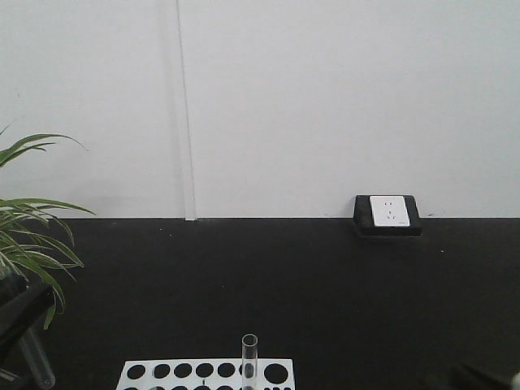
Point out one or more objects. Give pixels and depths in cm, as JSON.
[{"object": "black white power socket", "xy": [373, 214], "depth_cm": 99.0}, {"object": "green spider plant", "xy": [28, 227], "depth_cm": 81.4}]
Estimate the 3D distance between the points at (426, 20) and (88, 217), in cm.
95.4
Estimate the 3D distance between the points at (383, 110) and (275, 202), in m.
0.351
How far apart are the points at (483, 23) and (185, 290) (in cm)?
84.8
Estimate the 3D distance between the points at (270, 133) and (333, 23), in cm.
28.1
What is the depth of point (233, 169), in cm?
101.1
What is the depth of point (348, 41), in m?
0.889
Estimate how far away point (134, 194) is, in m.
1.044
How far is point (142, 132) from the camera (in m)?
0.972
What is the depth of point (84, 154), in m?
1.007
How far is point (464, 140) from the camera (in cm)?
98.3
